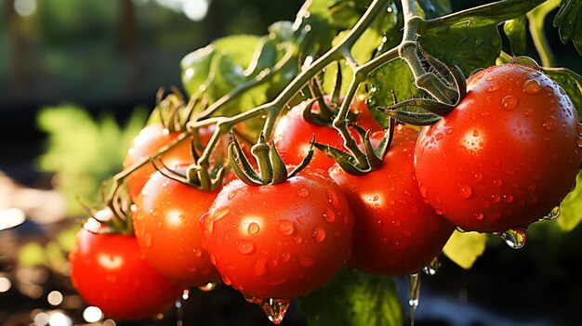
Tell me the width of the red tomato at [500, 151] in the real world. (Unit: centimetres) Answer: 6.7 cm
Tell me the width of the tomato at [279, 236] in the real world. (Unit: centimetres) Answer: 6.1 cm
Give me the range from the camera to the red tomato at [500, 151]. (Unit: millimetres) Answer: 472 mm
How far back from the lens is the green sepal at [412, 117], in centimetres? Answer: 48.6 cm
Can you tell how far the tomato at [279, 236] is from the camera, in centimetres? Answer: 50.7 cm
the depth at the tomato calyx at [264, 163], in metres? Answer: 0.516 m
